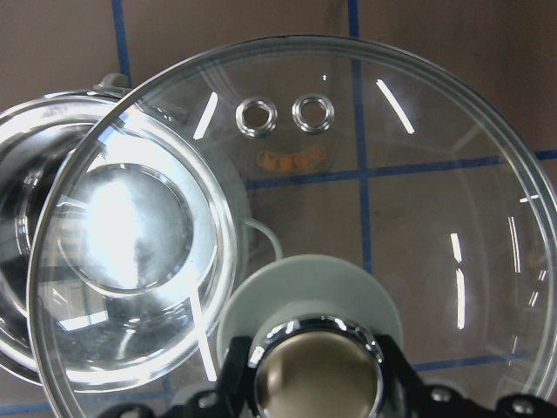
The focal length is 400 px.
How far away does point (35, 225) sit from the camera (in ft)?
1.259

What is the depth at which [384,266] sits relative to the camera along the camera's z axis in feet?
1.457

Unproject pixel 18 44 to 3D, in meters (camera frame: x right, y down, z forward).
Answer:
(-0.275, -0.167, 0.413)

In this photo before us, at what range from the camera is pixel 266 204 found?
1.539 feet

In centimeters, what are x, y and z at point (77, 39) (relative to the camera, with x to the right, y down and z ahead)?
(-21.3, -17.2, 41.4)

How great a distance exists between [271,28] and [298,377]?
37.9 cm

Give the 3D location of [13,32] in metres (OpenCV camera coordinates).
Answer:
(-0.279, -0.179, 0.411)

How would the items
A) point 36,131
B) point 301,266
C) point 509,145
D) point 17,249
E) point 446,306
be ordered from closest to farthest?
point 301,266, point 509,145, point 36,131, point 17,249, point 446,306

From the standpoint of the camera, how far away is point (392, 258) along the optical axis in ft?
1.451

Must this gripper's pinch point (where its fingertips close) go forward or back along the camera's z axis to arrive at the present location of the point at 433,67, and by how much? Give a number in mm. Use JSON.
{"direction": "forward", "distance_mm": 25}

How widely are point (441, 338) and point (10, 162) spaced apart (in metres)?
0.456

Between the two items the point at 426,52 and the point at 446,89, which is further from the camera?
the point at 426,52

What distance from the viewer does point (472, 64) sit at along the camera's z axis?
1.407ft

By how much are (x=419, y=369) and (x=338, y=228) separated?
0.186 metres

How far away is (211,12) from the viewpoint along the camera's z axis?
1.360ft

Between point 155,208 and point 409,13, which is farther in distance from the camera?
point 409,13

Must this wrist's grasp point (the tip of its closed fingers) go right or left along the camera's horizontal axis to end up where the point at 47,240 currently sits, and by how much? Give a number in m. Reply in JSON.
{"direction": "left", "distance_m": 0.117}

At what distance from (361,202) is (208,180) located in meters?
0.184

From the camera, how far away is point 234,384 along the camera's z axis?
11.9 centimetres

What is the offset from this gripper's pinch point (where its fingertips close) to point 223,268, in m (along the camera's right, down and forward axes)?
(-0.062, -0.007, 0.181)

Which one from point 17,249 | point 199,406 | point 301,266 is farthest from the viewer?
point 17,249

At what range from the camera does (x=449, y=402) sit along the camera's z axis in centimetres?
10.6

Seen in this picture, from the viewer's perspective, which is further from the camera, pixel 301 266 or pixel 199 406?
pixel 301 266

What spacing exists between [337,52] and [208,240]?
216 millimetres

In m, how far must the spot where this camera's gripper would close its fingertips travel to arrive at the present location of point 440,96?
0.131

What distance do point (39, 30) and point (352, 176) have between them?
0.358m

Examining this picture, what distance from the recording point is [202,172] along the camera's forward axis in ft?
1.033
